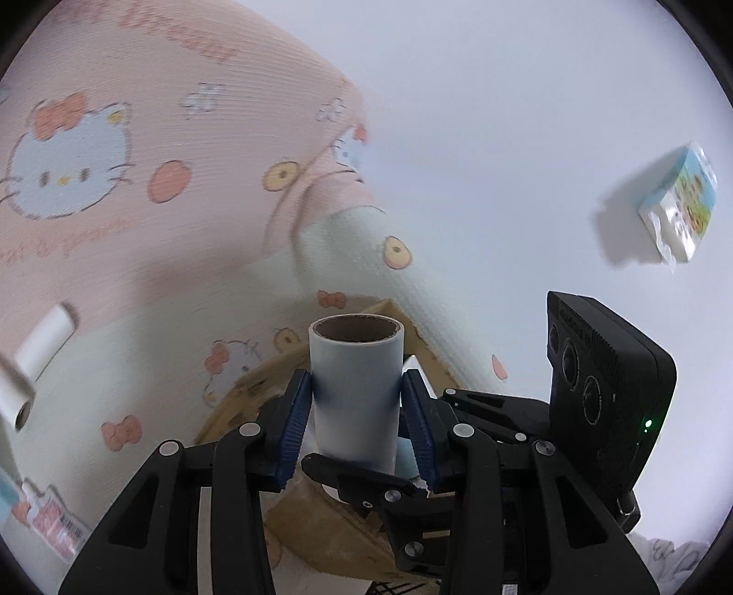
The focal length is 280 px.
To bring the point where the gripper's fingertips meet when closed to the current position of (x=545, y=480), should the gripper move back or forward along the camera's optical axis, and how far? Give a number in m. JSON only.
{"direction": "back", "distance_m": 0.079}

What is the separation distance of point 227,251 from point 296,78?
1.045 feet

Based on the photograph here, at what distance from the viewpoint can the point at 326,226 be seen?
0.461 metres

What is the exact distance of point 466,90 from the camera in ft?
1.371

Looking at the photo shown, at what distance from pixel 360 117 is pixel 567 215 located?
46.6cm

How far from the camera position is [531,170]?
0.439 m

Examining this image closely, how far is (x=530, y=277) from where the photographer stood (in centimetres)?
49.1

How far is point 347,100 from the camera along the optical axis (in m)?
0.435

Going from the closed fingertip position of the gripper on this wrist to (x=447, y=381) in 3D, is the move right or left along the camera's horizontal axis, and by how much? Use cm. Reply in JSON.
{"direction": "right", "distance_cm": 13.0}

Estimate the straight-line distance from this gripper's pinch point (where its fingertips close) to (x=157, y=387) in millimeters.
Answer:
304

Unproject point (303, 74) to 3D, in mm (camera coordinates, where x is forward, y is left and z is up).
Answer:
(326, 93, 367)

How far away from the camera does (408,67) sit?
1.379 feet

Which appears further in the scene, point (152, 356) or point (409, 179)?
point (409, 179)

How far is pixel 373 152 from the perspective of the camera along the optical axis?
521mm

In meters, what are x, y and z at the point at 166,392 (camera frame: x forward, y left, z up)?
(0.282, 0.247, -0.109)

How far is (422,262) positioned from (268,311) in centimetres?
28.3

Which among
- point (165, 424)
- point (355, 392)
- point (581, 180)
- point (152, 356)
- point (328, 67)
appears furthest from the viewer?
point (581, 180)

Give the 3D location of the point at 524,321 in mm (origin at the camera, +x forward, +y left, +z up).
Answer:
(488, -321, -30)

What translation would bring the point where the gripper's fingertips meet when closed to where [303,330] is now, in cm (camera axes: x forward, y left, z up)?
(39.3, 10.9, -1.1)

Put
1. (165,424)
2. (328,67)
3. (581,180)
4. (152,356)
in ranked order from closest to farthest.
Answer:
(165,424) < (152,356) < (328,67) < (581,180)

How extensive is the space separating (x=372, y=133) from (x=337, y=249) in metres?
0.275

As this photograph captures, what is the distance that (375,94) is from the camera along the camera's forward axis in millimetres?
461

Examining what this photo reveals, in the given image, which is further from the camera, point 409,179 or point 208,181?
point 409,179

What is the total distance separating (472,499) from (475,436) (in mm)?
25

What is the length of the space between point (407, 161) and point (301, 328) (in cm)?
39.2

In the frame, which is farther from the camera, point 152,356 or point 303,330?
point 303,330

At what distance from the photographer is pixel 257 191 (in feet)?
1.437
